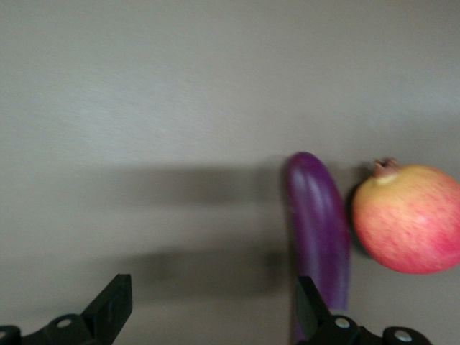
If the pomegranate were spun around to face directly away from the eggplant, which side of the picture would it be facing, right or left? Right
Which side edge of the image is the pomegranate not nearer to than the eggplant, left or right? Left
